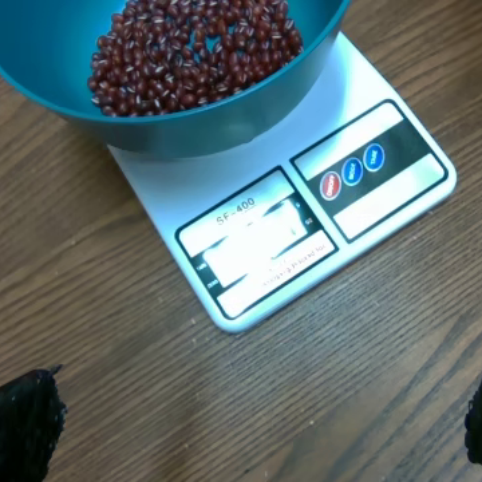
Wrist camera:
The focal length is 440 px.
The forward distance from the fingertips along the tool axis to the scale near x=269, y=209 is 14 cm.
The distance from the fingertips to the blue bowl near x=38, y=34 is 21 cm.
